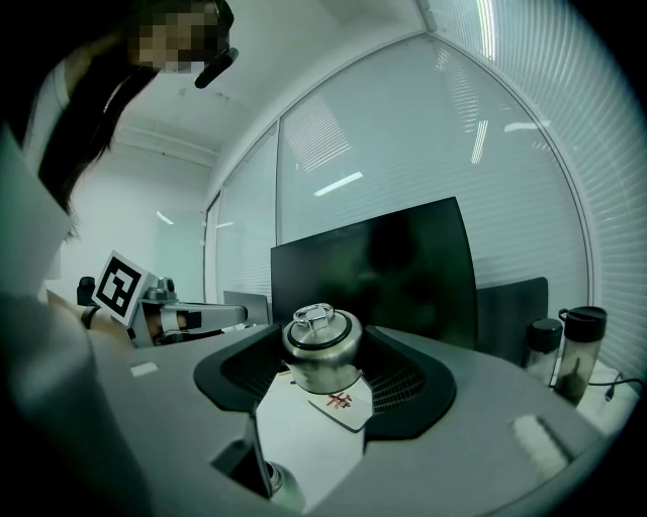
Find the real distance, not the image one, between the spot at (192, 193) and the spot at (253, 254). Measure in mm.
~2289 mm
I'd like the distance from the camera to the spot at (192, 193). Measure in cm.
~202.2 cm
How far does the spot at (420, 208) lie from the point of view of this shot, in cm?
~29.4 cm
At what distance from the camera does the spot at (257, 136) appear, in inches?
~45.4 in
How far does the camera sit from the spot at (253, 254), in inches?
~38.4 in
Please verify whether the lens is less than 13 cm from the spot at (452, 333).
No
